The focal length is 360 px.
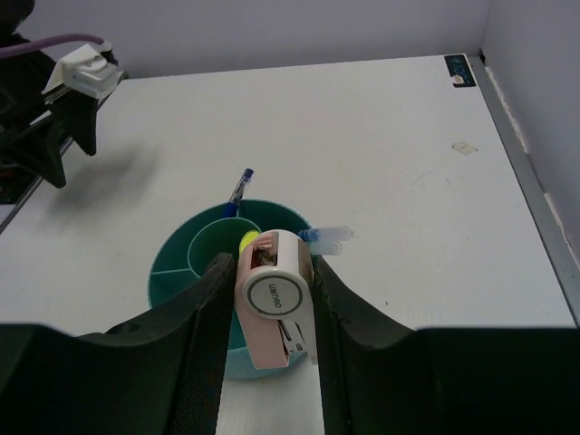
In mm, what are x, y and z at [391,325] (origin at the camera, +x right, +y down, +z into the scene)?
(23, 23, 79)

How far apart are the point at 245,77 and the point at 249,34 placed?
0.087m

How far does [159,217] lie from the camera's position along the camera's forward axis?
48.1cm

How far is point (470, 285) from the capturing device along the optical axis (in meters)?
0.359

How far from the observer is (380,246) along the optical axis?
40.4cm

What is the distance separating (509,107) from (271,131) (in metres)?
0.371

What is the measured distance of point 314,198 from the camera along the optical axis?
464mm

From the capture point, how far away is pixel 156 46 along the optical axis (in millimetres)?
740

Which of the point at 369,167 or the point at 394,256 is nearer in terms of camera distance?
the point at 394,256

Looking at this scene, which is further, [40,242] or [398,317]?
[40,242]

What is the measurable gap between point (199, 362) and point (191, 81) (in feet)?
2.416

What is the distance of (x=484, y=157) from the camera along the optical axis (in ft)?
1.545

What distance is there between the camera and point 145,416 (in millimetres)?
60

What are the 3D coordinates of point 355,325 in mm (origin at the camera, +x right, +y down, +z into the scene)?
(15, 23, 79)

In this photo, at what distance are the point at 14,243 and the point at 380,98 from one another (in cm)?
59.2

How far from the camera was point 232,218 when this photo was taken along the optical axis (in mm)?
297

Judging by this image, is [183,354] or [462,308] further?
[462,308]

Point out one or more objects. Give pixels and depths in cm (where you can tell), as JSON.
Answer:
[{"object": "pink highlighter", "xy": [273, 304], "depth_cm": 13.5}, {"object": "marker", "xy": [246, 239]}, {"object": "table", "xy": [390, 154], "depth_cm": 49.9}, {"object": "blue pen", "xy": [240, 189], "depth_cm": 33.4}, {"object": "teal organizer", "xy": [173, 273], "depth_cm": 30.5}]
